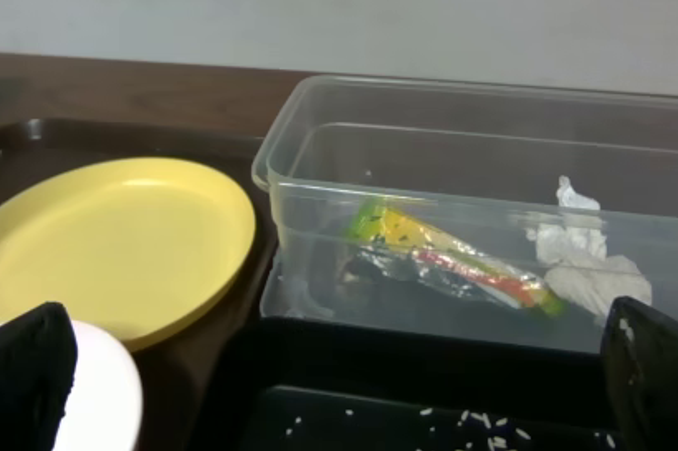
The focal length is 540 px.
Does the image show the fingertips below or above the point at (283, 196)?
Below.
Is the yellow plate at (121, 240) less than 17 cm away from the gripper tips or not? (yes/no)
No.
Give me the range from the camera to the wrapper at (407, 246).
About 27.7 cm.
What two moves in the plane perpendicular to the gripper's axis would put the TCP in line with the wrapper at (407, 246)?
4.0 cm right, 8.8 cm down.
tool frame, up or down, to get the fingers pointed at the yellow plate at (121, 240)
Down.
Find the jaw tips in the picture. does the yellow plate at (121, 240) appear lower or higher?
Higher.
